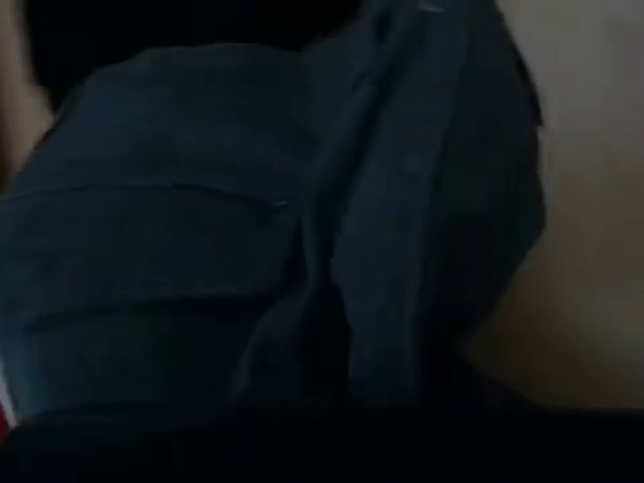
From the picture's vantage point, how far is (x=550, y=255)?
182 millimetres

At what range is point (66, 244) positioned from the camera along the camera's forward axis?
157mm

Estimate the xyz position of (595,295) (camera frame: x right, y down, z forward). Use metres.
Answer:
(0.113, 0.022, 0.177)

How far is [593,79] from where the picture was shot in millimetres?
167

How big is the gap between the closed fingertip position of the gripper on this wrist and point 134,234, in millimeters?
90

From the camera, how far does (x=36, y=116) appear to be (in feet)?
1.141

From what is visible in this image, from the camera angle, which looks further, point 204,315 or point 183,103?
point 183,103

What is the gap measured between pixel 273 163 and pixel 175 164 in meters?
0.039

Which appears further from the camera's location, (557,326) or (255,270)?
(557,326)

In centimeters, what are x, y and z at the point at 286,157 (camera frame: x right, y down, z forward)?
(-1.3, -3.0, 15.4)

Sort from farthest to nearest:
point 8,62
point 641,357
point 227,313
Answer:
1. point 8,62
2. point 641,357
3. point 227,313

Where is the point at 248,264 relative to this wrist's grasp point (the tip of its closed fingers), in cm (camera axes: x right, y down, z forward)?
(-3.4, -1.3, 2.8)

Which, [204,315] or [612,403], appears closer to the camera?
[204,315]

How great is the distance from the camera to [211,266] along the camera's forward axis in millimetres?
139

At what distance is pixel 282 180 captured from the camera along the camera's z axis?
14.9 centimetres

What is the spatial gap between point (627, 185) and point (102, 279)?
19.7 cm

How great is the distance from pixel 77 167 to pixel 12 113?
0.847ft

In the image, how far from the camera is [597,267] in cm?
17.5

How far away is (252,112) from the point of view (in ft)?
0.560

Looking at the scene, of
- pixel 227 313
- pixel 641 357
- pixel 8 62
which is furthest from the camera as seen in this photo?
pixel 8 62

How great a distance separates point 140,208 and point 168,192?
1.2 cm

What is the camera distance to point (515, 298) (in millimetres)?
190

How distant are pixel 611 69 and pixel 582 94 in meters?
0.012

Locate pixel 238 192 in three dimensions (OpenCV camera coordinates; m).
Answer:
(-0.029, -0.017, 0.151)

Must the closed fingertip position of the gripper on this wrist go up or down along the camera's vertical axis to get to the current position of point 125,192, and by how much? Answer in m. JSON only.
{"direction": "up", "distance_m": 0.038}

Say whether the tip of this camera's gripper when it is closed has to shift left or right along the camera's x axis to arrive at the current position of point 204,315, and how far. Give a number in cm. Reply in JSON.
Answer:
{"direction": "left", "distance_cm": 4.7}

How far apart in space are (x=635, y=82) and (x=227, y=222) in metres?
0.160
